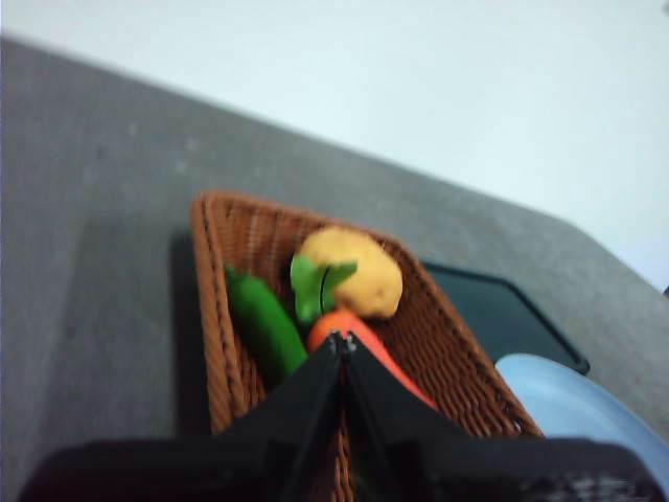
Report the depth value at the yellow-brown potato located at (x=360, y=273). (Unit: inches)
I'd say 13.4 inches.

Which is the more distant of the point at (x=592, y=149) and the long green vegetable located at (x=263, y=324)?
The point at (x=592, y=149) is more distant.

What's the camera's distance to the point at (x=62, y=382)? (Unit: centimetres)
Depth: 24.1 centimetres.

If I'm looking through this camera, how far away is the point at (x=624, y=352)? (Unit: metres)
Roughly 0.636 metres from the viewpoint.

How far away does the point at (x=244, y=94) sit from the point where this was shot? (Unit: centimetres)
Looks like 75.5 centimetres.

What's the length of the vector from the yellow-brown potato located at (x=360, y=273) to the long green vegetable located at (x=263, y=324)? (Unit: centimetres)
They're about 8.6 centimetres apart.

